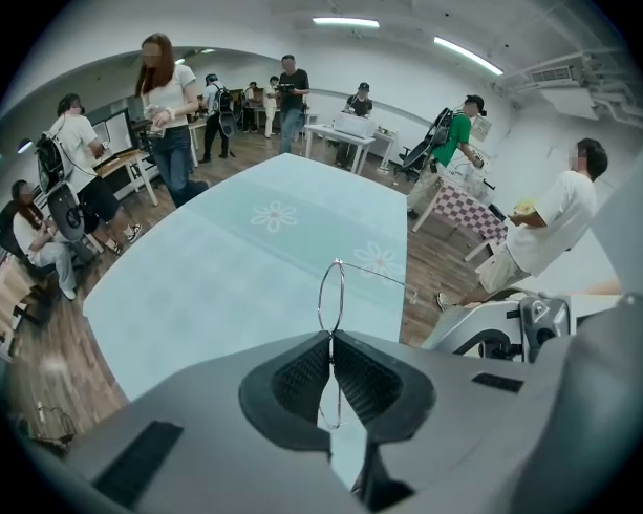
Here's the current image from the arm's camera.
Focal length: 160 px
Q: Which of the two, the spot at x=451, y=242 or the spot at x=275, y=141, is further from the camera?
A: spot at x=275, y=141
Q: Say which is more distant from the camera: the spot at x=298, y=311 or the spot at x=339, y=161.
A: spot at x=339, y=161
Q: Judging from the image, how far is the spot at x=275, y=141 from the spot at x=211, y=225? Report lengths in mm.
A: 3870
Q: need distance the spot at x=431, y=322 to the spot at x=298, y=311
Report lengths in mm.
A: 1406
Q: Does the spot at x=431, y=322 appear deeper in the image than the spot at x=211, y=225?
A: yes
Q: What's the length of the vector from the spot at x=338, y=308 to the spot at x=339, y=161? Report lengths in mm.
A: 3214
